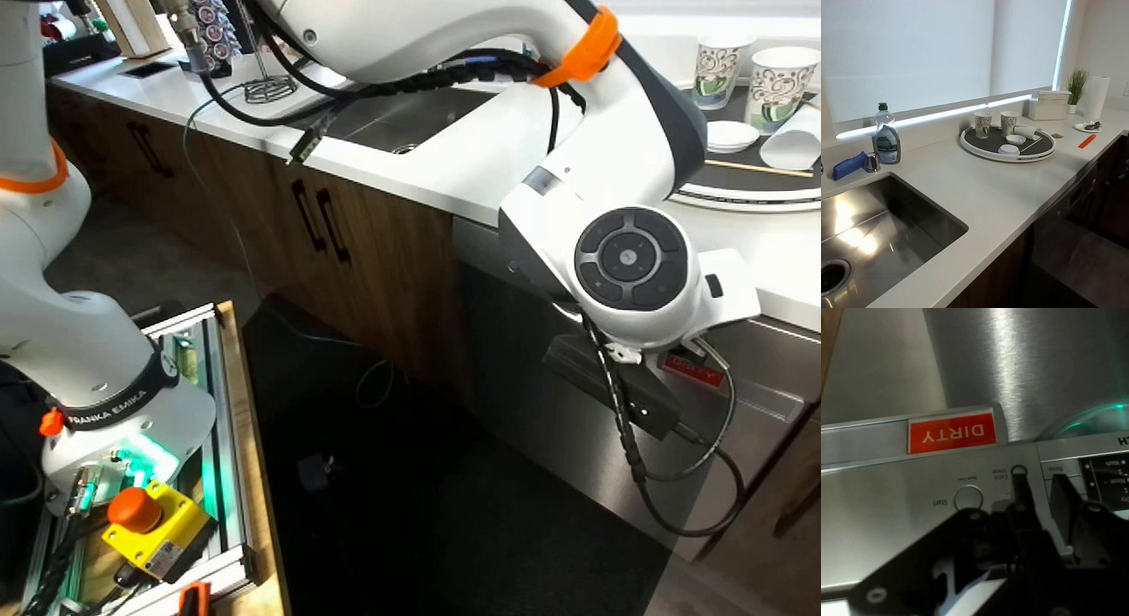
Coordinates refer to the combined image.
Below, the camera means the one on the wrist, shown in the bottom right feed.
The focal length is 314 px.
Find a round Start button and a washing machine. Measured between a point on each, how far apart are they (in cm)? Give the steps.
Round Start button: at (968, 497), depth ≈ 23.8 cm
Washing machine: at (980, 359), depth ≈ 33.7 cm
Gap in the image plane ≈ 13.7 cm
Depth gap = 33.7 - 23.8 = 9.9 cm
Straight-line distance = sqrt(gap in the image plane^2 + depth gap^2) = sqrt(13.7^2 + 9.9^2) = 16.9 cm
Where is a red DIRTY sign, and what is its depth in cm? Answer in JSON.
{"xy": [952, 434], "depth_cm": 27.7}
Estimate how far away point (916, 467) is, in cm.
25.5
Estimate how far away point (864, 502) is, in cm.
24.3
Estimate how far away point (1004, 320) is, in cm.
37.5
